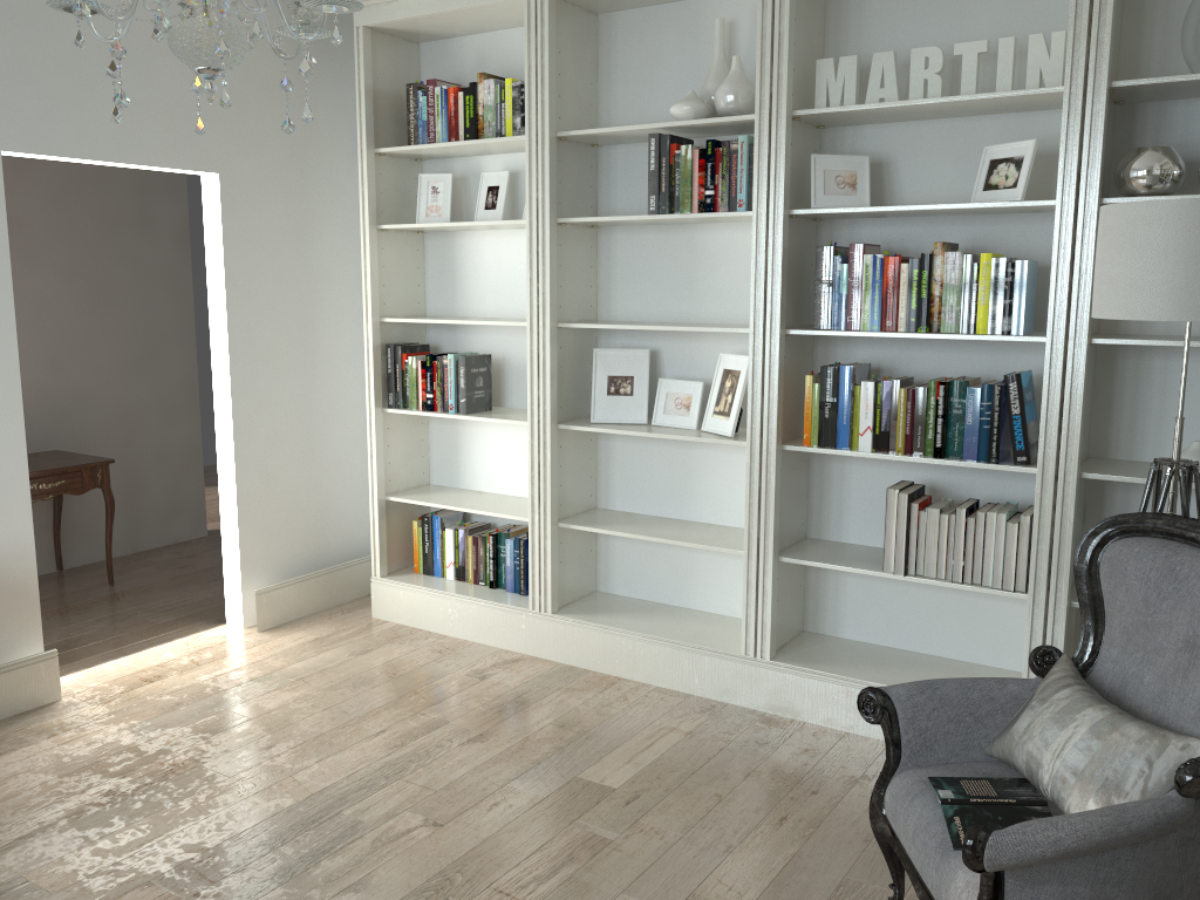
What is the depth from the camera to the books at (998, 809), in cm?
225.4
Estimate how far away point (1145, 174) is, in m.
2.96
